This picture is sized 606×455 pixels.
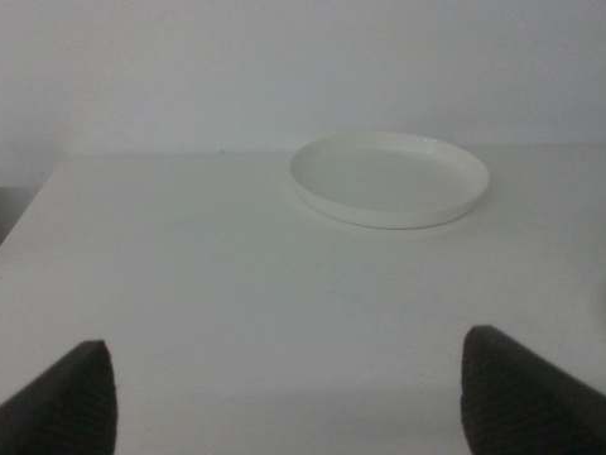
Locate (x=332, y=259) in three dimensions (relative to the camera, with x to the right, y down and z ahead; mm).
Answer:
(23, 25, 448)

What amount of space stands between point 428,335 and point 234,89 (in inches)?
13.90

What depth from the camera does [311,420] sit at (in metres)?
0.308

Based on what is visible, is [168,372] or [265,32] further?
[265,32]

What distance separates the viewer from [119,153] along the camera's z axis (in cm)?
63.5

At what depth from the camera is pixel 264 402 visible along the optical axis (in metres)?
0.319

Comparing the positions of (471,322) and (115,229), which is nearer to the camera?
(471,322)

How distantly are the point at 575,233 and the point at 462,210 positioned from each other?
9.1cm

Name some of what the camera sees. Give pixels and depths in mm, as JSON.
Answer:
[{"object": "white bowl", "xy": [389, 180], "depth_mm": 564}]

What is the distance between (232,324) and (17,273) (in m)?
0.183

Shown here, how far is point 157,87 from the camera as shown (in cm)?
59.8

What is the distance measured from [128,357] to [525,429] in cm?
29.9

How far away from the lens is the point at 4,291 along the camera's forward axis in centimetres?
41.2

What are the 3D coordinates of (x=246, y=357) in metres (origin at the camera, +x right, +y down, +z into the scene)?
(-0.035, 0.080, 0.352)

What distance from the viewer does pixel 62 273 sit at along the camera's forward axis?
1.417 ft

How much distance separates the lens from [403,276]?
0.429 metres

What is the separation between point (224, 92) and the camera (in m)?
0.604

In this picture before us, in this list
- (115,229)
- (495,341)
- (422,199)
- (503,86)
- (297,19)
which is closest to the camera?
(495,341)
